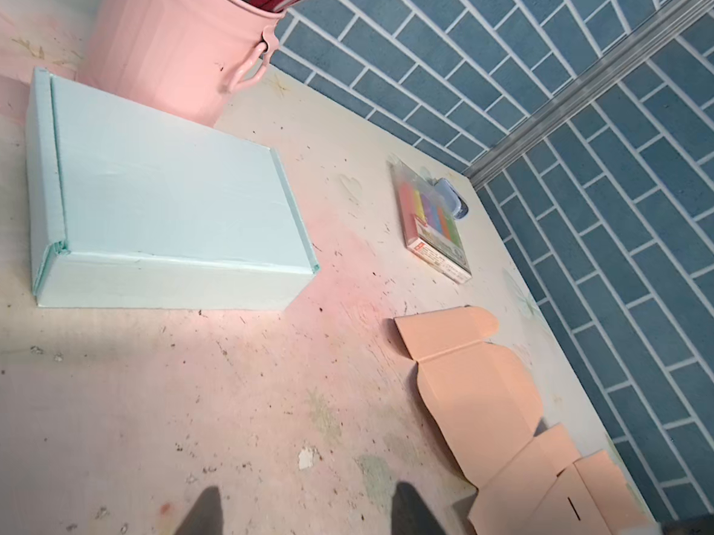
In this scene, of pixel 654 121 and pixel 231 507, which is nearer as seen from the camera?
pixel 231 507

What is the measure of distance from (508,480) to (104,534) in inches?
13.24

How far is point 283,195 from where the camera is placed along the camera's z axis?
0.284m

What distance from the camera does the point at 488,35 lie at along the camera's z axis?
0.611m

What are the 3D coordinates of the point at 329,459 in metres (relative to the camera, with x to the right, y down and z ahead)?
(-0.019, 0.111, 0.251)

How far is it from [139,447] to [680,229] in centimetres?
75.7

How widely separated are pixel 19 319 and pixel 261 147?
0.184m

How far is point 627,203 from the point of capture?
2.332ft

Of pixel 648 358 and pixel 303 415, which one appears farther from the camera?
pixel 648 358

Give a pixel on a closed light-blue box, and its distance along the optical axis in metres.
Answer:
(166, 198), 0.205 metres

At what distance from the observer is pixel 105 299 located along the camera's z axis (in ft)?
0.618

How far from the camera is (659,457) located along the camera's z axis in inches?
25.38

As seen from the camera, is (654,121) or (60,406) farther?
(654,121)

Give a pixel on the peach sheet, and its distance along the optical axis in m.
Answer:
(474,393), 0.414 m

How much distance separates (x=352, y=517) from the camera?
24.2 cm

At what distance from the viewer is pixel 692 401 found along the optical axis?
24.78 inches

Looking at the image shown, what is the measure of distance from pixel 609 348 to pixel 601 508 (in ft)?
0.955

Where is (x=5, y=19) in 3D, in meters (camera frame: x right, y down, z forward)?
(-0.232, -0.153, 0.238)

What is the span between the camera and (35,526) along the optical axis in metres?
0.137
